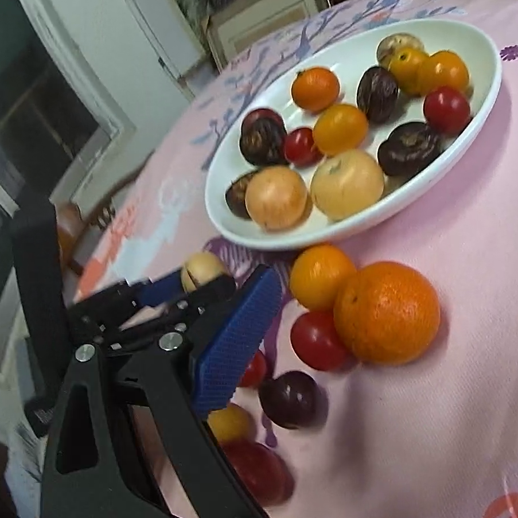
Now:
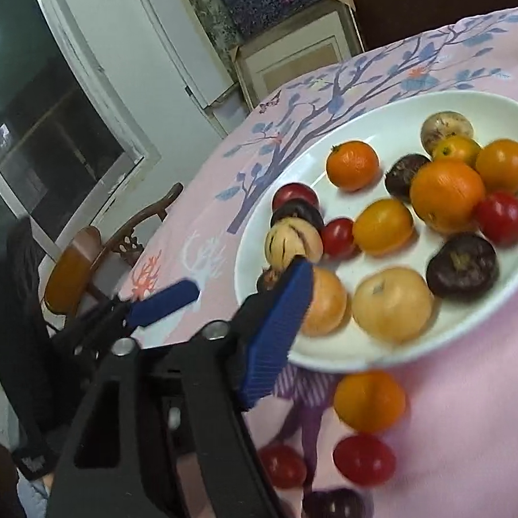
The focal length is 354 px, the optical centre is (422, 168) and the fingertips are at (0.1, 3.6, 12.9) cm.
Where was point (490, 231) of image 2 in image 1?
[434, 119]
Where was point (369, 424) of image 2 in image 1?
[324, 298]
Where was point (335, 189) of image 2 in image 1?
[300, 112]
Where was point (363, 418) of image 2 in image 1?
[318, 293]
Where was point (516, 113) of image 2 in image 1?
[463, 30]
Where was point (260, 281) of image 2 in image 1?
[229, 192]
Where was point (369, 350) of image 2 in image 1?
[329, 227]
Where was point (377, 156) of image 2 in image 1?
[338, 81]
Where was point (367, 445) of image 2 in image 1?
[323, 318]
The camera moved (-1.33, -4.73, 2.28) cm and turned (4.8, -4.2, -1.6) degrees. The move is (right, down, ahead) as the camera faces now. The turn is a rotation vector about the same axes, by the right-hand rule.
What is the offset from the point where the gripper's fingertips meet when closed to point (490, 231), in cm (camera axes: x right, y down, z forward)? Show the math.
In image 1: (434, 119)
Lens distortion: small
Without the rotation = (434, 119) rotated by (-4.8, 4.2, 1.6) degrees = (461, 149)
Disparity in y = 149 − 231 = -82 px
Pixels from centre = 149 − 168 = -19 px
Depth = (focal length × move down − pixels from centre × move ahead) ÷ disparity = (354 × (-4.73) − (-19) × 2.28) ÷ (-82) = (-1674.42 − (-43.32)) ÷ (-82) = -1631.1 ÷ (-82) = 19.9 cm
Right of the camera = (x − centre x) × depth ÷ focal length = (490 − 422) × 19.9 ÷ 354 = 3.8 cm
Down from the camera = (y − centre y) × depth ÷ focal length = (231 − 168) × 19.9 ÷ 354 = 3.5 cm
Offset = (right, down, depth) − fingertips = (3.8, 3.5, 19.9) − (0.1, 3.6, 12.9) = (3.7, -0.1, 7.0) cm
Would the fingertips close on that exact spot? no
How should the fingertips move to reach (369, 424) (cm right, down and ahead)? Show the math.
In image 1: (324, 298)
Lens distortion: too large to triangulate
Estimated depth ≈ 13.5 cm
Right of the camera ≈ -2.5 cm
Down from the camera ≈ 12.2 cm
Offset = (right, down, depth) − fingertips = (-2.5, 12.2, 13.5) − (0.1, 3.6, 12.9) = (-2.6, 8.6, 0.6) cm
Would the fingertips close on that exact spot? no
